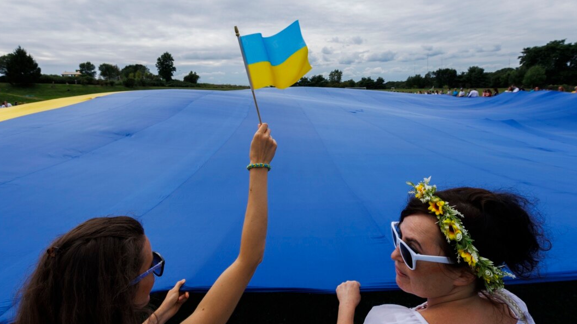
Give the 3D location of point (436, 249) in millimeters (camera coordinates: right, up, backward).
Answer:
(513, -303, -1180)

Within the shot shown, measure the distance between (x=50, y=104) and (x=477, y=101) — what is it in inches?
479

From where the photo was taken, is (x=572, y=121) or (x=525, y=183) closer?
(x=525, y=183)

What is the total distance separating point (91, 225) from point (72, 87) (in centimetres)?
4895

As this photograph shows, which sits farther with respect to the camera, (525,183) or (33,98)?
(33,98)

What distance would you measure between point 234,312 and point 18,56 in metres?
47.4

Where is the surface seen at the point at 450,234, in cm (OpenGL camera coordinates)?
(54, -24, -113)

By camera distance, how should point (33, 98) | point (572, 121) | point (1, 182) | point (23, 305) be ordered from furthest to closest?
point (33, 98) → point (572, 121) → point (1, 182) → point (23, 305)

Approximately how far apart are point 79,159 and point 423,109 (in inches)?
367

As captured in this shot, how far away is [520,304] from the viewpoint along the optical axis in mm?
1214

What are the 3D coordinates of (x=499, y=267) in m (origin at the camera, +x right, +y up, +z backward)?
(0.70, -0.35, -1.14)

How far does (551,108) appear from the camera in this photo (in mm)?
8132

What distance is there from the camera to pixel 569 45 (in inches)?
1831

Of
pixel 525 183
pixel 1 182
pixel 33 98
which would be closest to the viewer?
pixel 1 182

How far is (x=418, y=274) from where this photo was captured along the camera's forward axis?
120 centimetres

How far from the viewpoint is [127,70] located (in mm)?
67100

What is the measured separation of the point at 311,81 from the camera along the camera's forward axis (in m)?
24.8

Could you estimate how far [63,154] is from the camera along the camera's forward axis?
12.2ft

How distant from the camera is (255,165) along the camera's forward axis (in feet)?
3.78

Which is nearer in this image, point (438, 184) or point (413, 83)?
point (438, 184)

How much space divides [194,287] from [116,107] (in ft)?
14.7

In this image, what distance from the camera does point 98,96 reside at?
731cm

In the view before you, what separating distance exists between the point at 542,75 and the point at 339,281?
2200 inches
